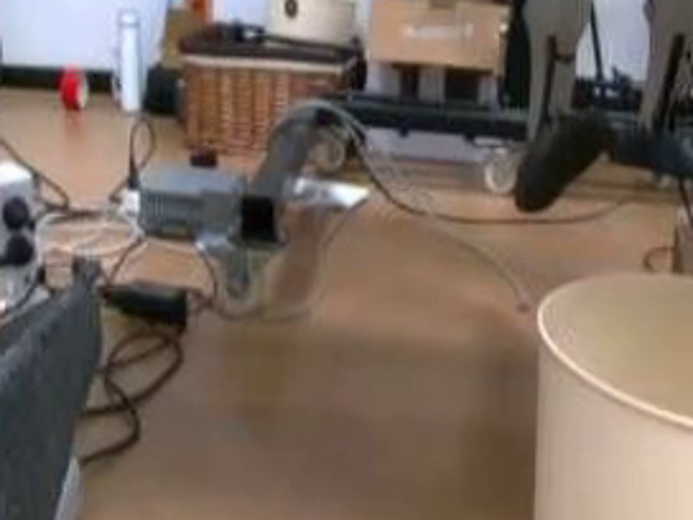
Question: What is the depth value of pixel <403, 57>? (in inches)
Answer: About 79.6 inches

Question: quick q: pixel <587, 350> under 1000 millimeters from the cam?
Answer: Yes

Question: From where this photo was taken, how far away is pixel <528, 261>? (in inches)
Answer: About 61.0 inches

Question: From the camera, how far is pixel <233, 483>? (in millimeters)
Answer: About 890 millimeters

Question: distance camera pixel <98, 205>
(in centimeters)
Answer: About 165.1 centimeters

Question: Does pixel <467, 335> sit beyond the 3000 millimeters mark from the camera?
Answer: No

